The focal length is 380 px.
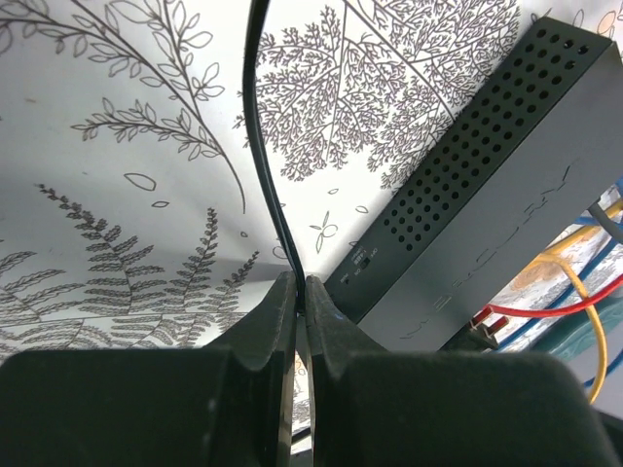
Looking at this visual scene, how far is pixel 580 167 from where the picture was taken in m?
0.150

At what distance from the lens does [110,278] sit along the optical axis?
11.6 cm

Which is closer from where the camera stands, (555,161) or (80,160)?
(80,160)

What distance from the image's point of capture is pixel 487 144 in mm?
129

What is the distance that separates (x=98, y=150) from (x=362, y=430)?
88 mm

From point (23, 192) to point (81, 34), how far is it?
3.9 cm

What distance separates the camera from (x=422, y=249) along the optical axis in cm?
14.0

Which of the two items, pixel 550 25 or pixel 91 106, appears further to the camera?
pixel 550 25

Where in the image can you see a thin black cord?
(283, 243)

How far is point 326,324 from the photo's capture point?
9.3 centimetres

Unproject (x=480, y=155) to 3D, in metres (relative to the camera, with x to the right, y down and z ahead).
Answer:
(0.060, -0.028, 0.130)

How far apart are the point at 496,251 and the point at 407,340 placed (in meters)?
0.060

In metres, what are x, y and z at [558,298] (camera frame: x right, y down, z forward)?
(0.264, 0.063, 0.391)

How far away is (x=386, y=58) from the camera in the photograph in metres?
0.108

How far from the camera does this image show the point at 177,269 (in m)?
0.126

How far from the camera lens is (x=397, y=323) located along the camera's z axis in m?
0.172

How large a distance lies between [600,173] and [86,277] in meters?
0.201

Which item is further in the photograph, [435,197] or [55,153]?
[435,197]
